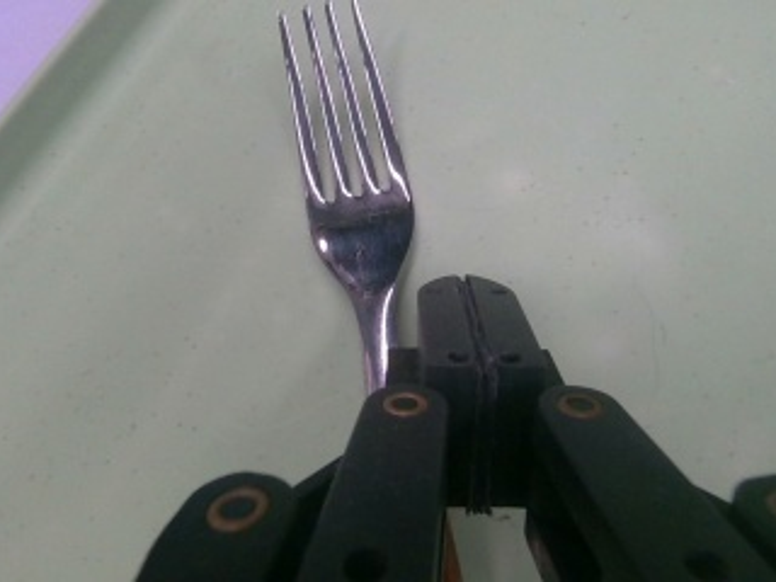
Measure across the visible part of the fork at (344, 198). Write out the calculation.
Actual size ≈ 2.4 cm
Edges: (306, 205), (408, 188)
Size in the image = √((408 − 306)² + (205 − 188)²) = 103 px
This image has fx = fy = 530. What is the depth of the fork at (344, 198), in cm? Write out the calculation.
Distance = focal length × actual size / size in the image = 530 × 2.4 / 103 = 12.3 cm
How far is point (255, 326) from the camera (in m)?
0.12
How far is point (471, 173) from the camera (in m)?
0.12
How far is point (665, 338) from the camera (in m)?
0.11
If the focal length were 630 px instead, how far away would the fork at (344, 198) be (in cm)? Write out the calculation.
Distance = focal length × actual size / size in the image = 630 × 2.4 / 103 = 14.7 cm
